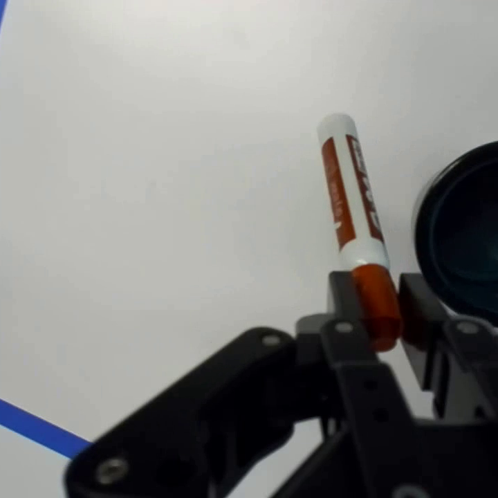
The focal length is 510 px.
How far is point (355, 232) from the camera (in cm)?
18.1
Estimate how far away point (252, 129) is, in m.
0.386
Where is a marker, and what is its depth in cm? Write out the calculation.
Location: (356, 220)
Endpoints: (337, 237), (380, 227)
Size in pixels = sqrt((380 - 337)^2 + (237 - 227)^2) = 44 px
True size ≈ 1.6 cm
Depth = focal length * true size / size in pixels = 510 * 1.6 / 44 = 18.5 cm
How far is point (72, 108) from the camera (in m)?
0.410
